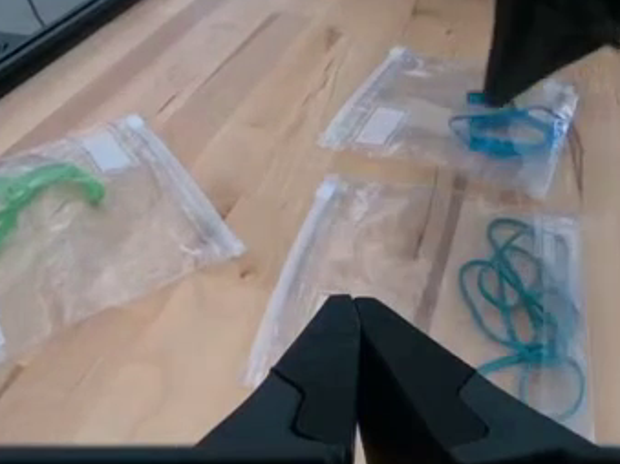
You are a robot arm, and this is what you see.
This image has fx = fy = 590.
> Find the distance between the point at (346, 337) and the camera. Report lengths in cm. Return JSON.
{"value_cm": 8.6}
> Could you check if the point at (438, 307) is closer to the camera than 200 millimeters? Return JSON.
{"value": false}
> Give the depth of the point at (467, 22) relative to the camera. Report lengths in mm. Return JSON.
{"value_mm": 560}
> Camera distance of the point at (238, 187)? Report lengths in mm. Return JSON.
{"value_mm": 378}
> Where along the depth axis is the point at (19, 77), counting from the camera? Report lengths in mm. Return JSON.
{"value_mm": 474}
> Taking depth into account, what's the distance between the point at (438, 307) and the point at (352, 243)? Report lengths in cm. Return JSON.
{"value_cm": 6.3}
